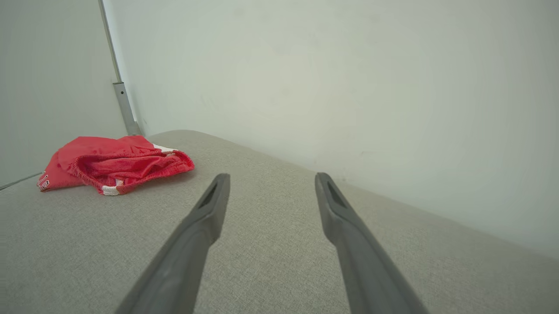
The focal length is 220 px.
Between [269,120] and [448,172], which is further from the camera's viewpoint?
[269,120]

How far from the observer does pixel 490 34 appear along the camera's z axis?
1.057 feet

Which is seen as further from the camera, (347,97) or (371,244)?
(347,97)

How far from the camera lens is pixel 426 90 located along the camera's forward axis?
39.7 centimetres

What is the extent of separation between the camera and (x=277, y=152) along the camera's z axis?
646mm

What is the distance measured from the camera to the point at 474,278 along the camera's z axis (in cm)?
22.2

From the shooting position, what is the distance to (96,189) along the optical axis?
0.317 m

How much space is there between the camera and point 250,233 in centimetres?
25.2

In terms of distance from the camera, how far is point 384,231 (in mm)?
275

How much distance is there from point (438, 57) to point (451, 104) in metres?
0.087

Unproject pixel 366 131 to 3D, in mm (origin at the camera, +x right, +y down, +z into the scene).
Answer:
(198, -55, 485)

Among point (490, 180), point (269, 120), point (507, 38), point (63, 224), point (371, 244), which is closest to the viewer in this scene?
point (371, 244)

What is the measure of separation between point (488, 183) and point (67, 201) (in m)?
0.710

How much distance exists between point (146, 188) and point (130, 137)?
17.5cm

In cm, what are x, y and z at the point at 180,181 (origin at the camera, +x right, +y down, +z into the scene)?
(-15.5, 4.1, 33.8)

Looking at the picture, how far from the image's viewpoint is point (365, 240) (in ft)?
0.227

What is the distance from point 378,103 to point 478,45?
0.589ft

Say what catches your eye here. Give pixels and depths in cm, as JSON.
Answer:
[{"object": "garment", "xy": [115, 163], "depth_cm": 31.4}]
